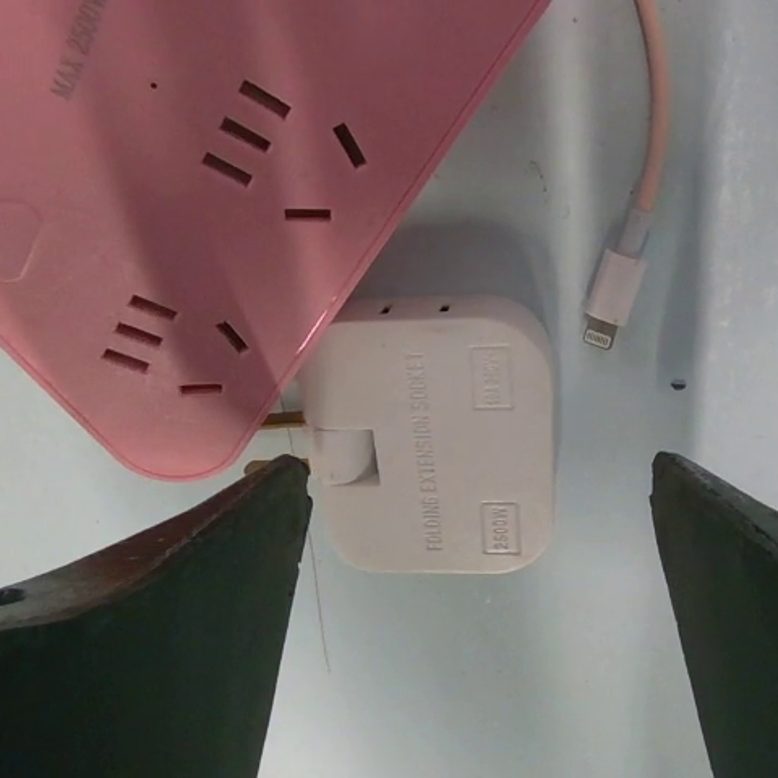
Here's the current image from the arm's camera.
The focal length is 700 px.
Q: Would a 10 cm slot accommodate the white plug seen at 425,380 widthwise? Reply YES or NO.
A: YES
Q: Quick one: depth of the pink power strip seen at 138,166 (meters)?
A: approx. 0.109 m
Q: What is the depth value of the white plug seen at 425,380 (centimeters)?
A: approx. 14.3 cm
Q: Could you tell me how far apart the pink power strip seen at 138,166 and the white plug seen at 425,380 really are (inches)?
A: approx. 2.5 in
